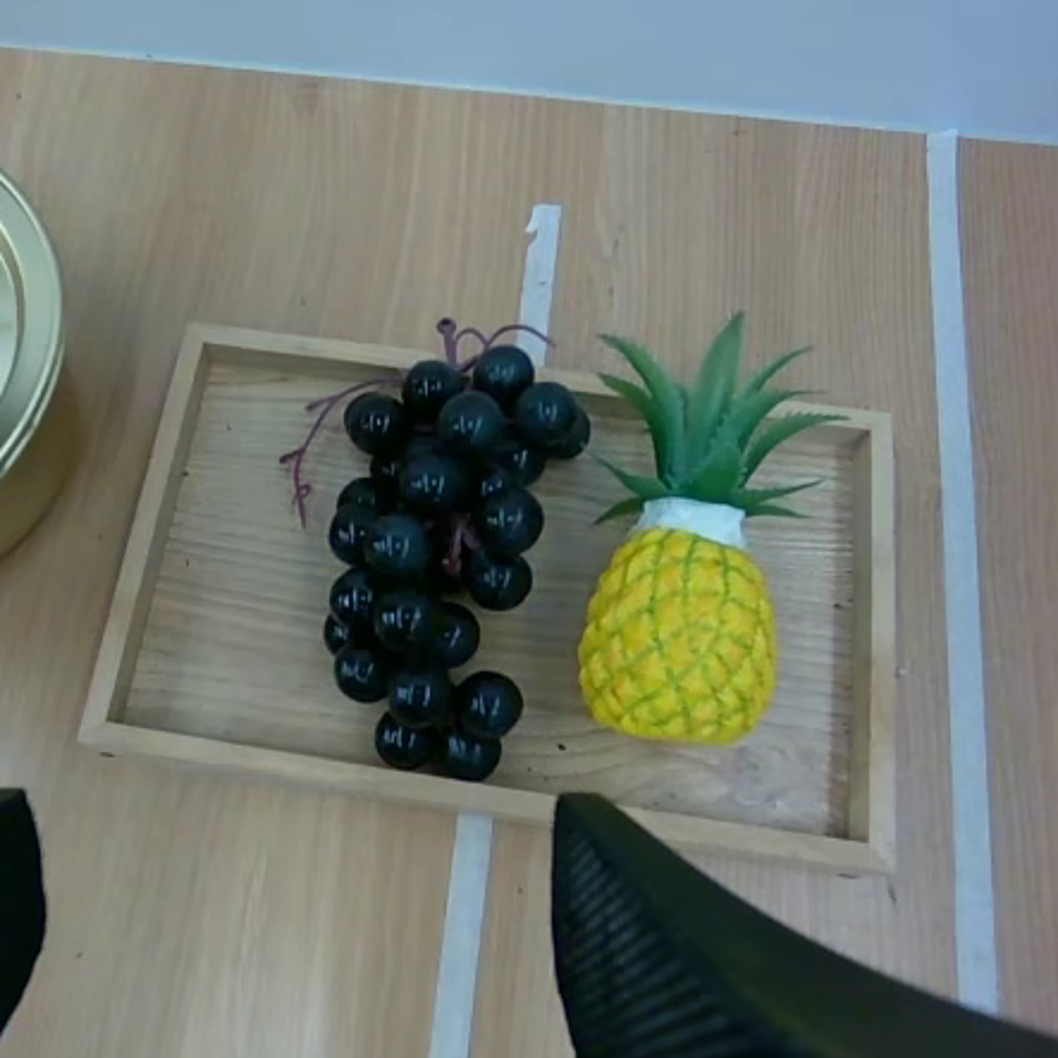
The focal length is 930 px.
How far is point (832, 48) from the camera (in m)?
0.366
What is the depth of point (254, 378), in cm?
36.0
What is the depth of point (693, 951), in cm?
7.4
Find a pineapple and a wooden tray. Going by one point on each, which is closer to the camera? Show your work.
Pineapple: pixel (677, 646), depth ~ 26.6 cm
Wooden tray: pixel (211, 679), depth ~ 32.5 cm
Depths: 26.6 < 32.5
Answer: pineapple
